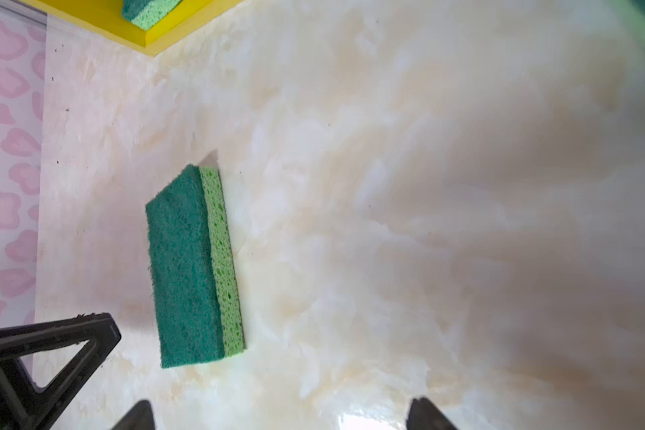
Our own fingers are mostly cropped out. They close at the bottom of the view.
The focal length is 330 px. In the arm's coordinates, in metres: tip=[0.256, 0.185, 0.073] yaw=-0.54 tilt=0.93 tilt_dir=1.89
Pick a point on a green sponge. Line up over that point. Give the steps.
Green sponge: pixel (191, 254)
Spot straight below the gripper: (386, 365)
Gap right in the image ≈ -0.120 m
Gap up in the image ≈ 0.045 m
Image right, in the arm's axes = (cos(yaw), sin(yaw)) = (cos(-0.54), sin(-0.54)) = (0.858, -0.514)
Image up, in the arm's axes = (-sin(yaw), cos(yaw)) = (0.514, 0.858)
Move = gap right × image right + gap up × image up = -0.120 × (0.858, -0.514) + 0.045 × (0.514, 0.858) = (-0.080, 0.100) m
Target = tip + move = (0.256, 0.185) + (-0.080, 0.100) = (0.176, 0.285) m
Distance to move = √((-0.080)² + 0.100²) = 0.128 m
Lined up before the move (within 0.02 m)? 0.128 ≥ 0.02, so no
